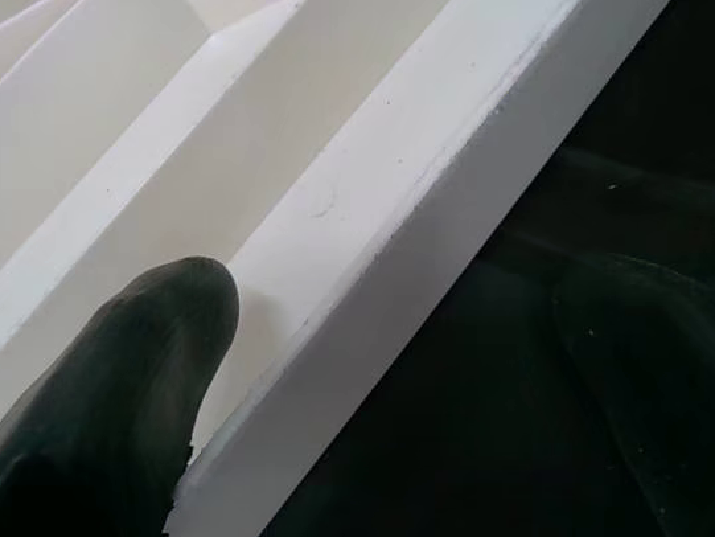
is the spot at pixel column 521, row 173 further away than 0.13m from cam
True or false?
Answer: False.
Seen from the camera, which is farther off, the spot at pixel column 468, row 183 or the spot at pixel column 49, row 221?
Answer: spot at pixel column 49, row 221
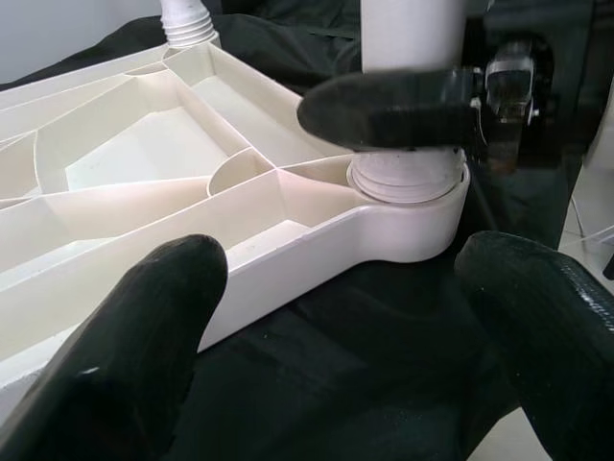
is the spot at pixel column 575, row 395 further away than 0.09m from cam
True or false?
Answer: False.
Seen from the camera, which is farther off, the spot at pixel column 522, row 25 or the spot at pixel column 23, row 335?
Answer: spot at pixel column 23, row 335
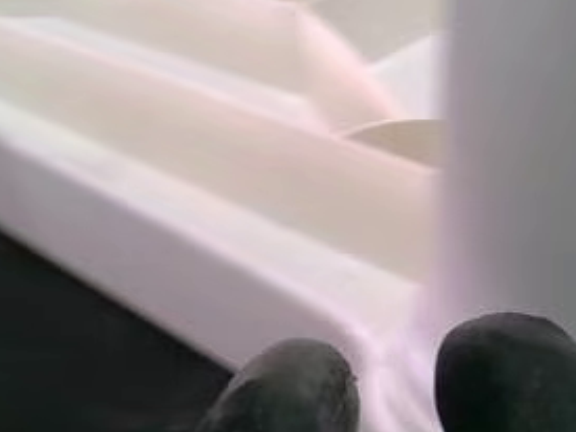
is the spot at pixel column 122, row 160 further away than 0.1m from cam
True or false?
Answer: True.
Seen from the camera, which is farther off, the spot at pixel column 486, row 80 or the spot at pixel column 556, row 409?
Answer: spot at pixel column 486, row 80
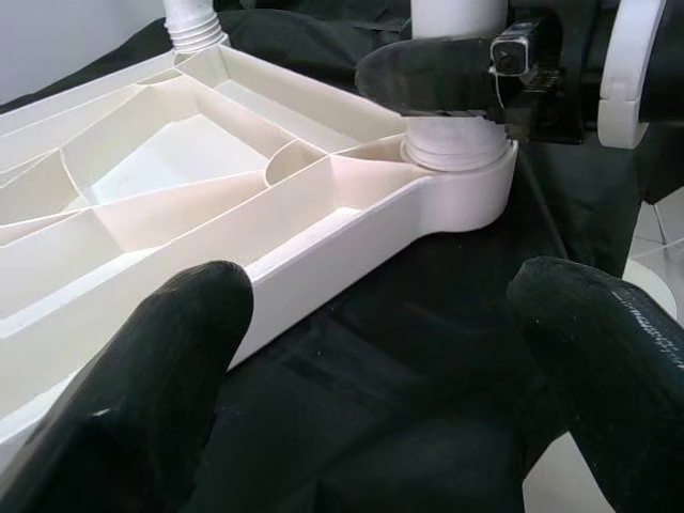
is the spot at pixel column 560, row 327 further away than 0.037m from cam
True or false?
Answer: True.
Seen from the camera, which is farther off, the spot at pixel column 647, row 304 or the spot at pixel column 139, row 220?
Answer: spot at pixel column 139, row 220
